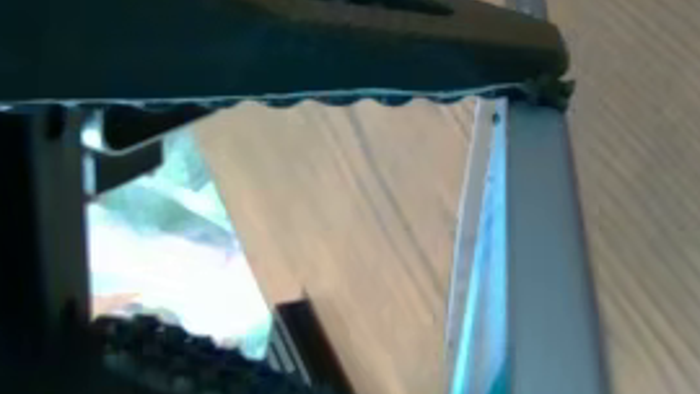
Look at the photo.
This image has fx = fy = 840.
* **nearest to cam (point x=327, y=281|point x=141, y=89):** point x=141, y=89
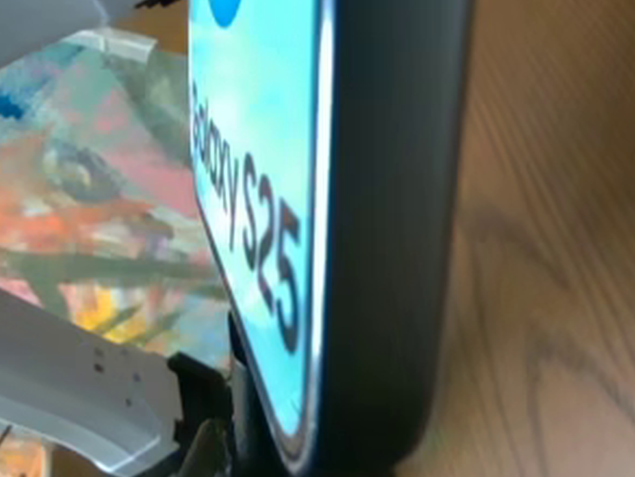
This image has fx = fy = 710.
* **nearest to cam (point x=141, y=172|point x=623, y=356):** point x=623, y=356
